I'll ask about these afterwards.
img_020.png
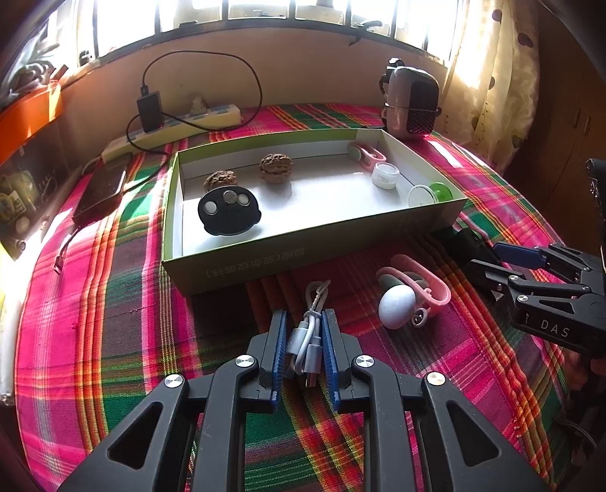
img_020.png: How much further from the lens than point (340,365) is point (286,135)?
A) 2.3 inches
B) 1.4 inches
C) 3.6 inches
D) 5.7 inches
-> D
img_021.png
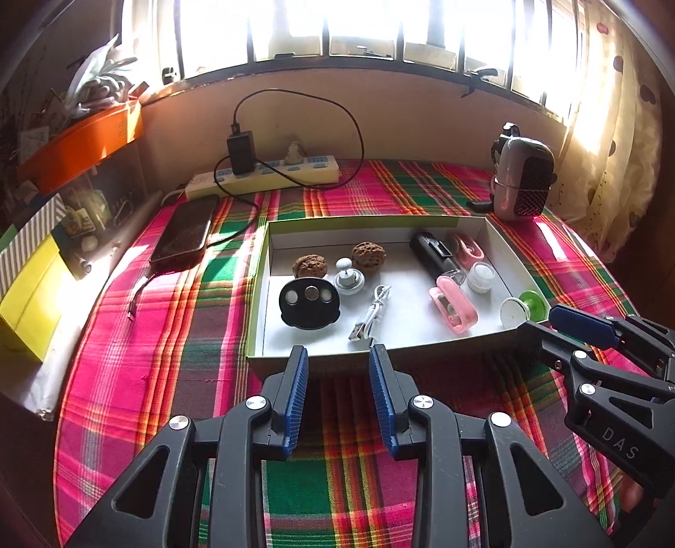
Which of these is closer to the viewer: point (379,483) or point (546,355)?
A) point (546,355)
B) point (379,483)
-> A
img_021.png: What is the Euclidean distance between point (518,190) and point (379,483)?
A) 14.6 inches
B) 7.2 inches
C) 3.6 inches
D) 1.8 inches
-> A
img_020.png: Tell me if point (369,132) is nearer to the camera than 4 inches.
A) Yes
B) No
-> B
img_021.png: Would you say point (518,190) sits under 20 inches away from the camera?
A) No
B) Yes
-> B
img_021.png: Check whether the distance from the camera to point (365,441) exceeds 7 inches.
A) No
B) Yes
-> A
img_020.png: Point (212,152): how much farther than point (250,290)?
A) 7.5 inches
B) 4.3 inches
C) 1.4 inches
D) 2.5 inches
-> D
